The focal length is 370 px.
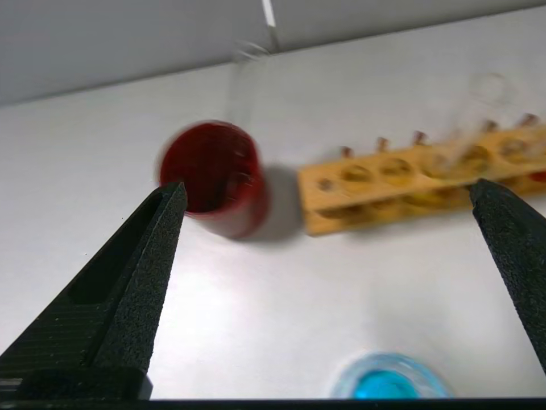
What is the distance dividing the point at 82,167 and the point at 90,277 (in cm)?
38.1

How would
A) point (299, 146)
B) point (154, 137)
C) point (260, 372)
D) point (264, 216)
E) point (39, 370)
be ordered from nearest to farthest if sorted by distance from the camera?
point (39, 370), point (260, 372), point (264, 216), point (299, 146), point (154, 137)

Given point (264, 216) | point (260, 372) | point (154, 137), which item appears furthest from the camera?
point (154, 137)

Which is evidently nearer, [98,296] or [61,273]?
[98,296]

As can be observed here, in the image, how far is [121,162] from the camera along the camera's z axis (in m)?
0.41

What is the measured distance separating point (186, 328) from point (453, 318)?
23.9 cm

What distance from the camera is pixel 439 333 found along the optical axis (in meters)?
0.30

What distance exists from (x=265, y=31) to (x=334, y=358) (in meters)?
0.34

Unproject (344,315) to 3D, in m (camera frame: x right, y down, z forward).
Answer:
(0.064, 0.098, 0.322)

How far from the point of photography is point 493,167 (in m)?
0.25

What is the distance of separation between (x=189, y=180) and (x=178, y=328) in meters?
0.14

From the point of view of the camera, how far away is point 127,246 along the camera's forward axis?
0.09 meters

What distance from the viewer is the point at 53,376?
2.52 inches

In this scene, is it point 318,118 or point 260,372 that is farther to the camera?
point 318,118

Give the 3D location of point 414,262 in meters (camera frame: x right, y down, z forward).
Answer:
(0.130, 0.053, 0.325)

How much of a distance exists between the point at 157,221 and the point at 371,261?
0.881 ft

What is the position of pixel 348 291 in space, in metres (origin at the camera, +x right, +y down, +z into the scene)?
(0.069, 0.078, 0.328)

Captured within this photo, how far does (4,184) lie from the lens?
0.43 metres

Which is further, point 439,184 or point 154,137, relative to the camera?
point 154,137

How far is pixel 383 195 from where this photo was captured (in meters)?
0.26

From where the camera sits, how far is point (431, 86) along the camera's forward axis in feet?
1.23

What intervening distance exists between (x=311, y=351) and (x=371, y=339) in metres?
0.05

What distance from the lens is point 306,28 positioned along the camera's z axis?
39.9cm
